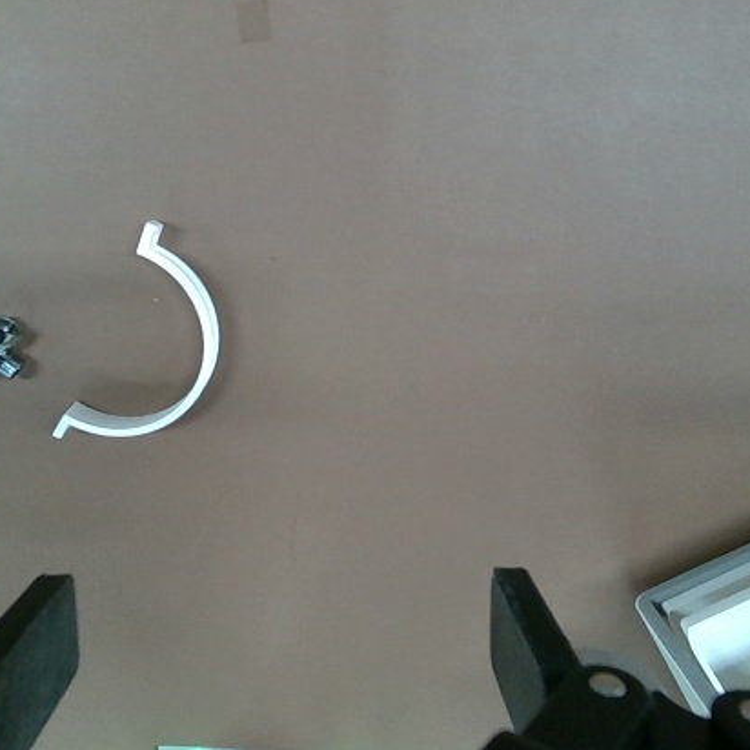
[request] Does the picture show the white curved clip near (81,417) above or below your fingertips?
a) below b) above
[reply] b)
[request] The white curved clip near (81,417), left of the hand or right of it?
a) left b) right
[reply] a)
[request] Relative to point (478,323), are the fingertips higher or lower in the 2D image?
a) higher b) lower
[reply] b)
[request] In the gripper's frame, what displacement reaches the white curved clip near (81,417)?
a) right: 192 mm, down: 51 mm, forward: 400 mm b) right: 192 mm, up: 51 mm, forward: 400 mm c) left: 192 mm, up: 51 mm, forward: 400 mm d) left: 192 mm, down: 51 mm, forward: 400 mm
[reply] d)
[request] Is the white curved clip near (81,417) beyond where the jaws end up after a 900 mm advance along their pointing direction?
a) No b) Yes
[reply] a)
